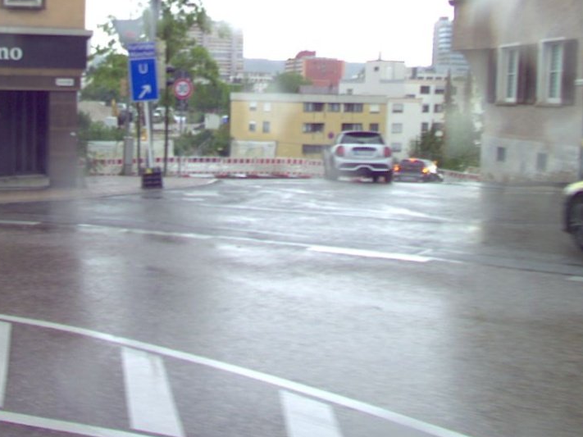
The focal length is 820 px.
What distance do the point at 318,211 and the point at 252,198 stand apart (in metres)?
2.59

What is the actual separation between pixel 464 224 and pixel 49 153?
1250 cm

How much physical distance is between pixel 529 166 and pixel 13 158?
48.4 feet

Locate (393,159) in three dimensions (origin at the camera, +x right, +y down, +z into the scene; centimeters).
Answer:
(261, -155, 2240)

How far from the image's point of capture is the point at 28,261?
9.07 metres

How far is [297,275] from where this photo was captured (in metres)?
8.51

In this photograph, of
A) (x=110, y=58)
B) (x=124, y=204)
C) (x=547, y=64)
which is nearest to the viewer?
(x=124, y=204)

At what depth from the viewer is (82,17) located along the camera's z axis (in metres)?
18.5

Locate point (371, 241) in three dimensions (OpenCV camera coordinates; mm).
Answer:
(998, 275, 10953)

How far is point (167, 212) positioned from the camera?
13545mm

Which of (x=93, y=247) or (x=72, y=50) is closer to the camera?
(x=93, y=247)

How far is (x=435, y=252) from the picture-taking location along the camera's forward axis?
1013cm

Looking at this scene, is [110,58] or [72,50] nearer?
[72,50]

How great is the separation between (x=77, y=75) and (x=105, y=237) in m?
8.77

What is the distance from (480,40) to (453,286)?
21.0m

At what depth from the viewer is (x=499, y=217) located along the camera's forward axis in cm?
1368

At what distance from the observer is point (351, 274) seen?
8625 mm

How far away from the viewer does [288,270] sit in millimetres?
8883

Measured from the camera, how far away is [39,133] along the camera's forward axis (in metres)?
21.4

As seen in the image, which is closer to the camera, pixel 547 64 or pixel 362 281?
pixel 362 281

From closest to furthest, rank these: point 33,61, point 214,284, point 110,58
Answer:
point 214,284, point 33,61, point 110,58

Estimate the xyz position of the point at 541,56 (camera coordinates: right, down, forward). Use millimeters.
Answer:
(7020, -4566, 24575)

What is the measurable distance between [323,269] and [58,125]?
1179 cm
